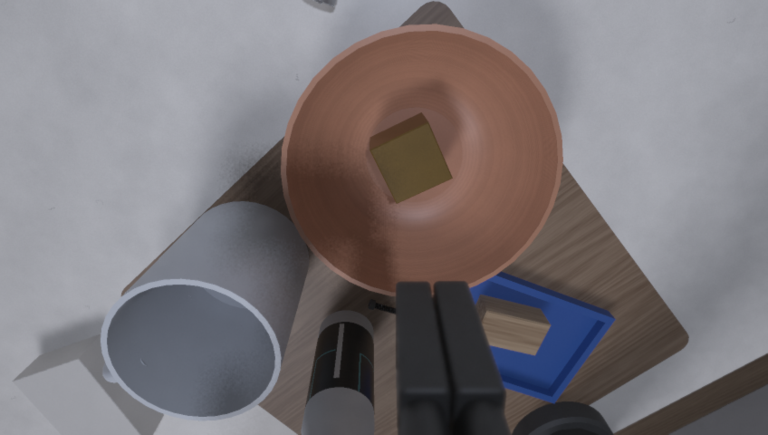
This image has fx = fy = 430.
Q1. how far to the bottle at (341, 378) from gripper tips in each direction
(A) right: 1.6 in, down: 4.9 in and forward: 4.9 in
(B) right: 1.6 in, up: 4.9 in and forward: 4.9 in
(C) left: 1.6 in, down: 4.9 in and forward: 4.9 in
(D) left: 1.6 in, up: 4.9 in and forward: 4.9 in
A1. C

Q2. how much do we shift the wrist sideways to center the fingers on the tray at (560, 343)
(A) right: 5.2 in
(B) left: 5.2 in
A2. A

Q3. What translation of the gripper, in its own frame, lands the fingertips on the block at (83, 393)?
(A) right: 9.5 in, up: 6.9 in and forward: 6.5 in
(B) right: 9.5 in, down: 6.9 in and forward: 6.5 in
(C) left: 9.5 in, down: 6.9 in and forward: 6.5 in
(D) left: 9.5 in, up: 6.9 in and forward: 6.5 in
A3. C

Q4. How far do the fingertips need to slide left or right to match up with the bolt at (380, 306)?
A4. left: 0.6 in

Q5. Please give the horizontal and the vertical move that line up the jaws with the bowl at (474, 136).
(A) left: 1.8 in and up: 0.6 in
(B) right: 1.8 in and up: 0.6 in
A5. B

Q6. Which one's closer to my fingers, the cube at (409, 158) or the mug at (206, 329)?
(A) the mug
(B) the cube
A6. B

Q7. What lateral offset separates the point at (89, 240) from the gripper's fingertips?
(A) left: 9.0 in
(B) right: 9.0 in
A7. A

